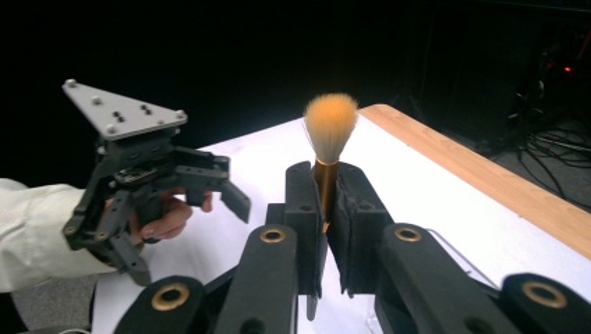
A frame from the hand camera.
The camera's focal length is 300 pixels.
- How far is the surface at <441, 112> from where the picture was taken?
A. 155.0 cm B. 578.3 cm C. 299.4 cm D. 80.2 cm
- A.
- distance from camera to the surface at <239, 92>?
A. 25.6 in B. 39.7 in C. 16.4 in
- B.
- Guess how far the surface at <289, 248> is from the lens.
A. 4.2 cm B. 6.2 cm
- B.
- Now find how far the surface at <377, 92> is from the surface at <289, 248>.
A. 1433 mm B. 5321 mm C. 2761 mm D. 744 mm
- A.
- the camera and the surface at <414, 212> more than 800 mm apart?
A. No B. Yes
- A.
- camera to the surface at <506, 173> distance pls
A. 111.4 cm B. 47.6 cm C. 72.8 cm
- B.
